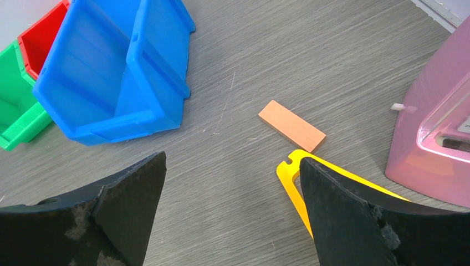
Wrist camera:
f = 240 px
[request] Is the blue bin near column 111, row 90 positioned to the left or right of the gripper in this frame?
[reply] left
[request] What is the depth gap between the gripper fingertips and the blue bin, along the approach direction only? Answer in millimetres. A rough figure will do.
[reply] approx. 215 millimetres
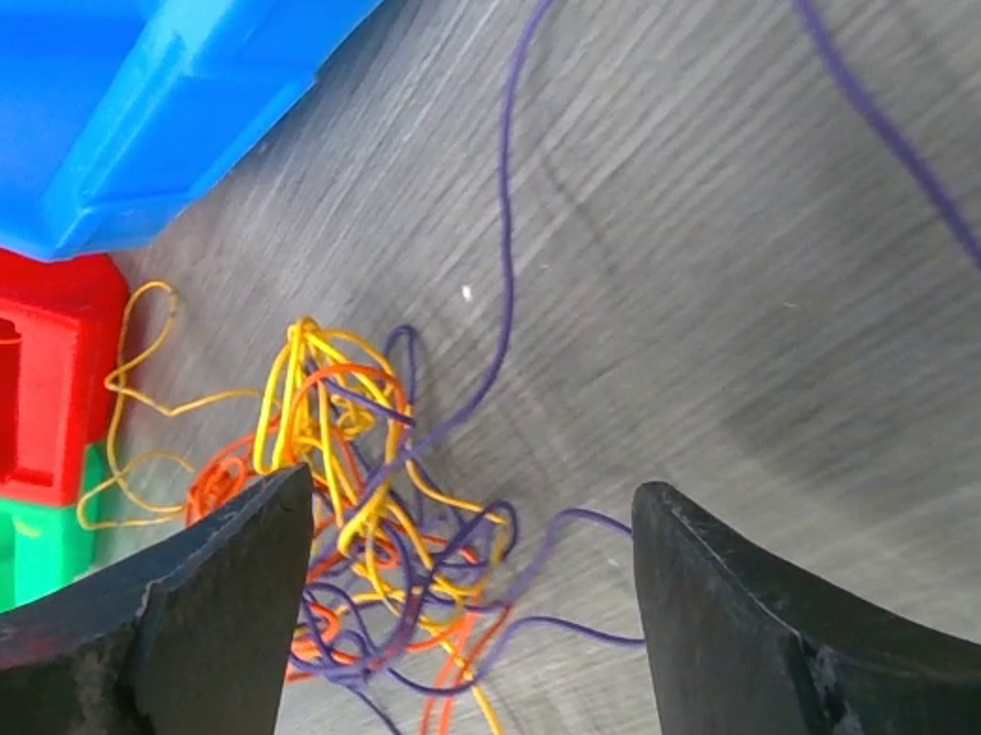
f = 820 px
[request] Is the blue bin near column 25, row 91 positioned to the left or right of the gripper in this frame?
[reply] left
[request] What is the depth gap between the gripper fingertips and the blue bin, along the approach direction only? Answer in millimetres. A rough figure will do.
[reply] approx. 138 millimetres
